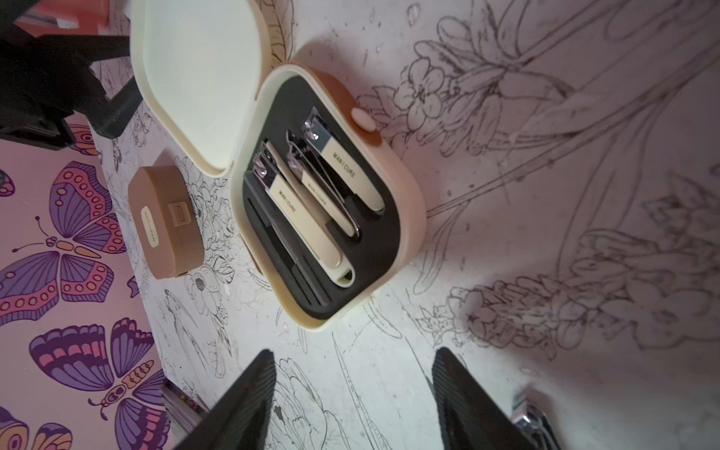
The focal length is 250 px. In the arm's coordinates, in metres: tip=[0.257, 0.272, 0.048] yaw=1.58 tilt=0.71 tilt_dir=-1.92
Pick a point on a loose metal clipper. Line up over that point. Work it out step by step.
Loose metal clipper: at (530, 421)
Where the gripper would land: (403, 316)
Error right in the image ~ 0.054 m
Error up in the image ~ -0.018 m
Image right, in the arm's axes = (cos(yaw), sin(yaw)) = (cos(1.58), sin(1.58)) = (-0.009, 1.000)
Image up, in the arm's axes = (-sin(yaw), cos(yaw)) = (-1.000, -0.009)
Move = error right * image right + error up * image up = 0.054 * (-0.009, 1.000) + (-0.018) * (-1.000, -0.009) = (0.018, 0.054) m
Target = tip + move = (0.257, 0.272) + (0.018, 0.054) = (0.275, 0.326) m
Distance to move = sqrt(0.018**2 + 0.054**2) = 0.057 m
Lined up to begin with (within 0.02 m)? 0.057 >= 0.02, so no
